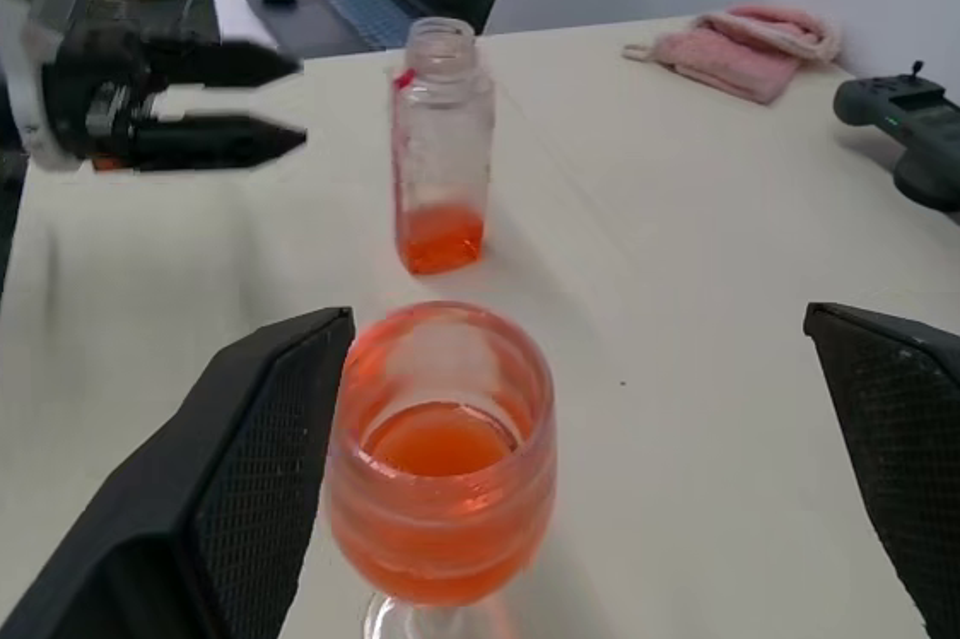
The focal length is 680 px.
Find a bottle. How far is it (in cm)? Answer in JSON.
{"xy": [441, 120], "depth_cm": 36.3}
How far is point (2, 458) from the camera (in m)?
0.32
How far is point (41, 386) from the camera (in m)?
0.35
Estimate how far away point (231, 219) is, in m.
0.46
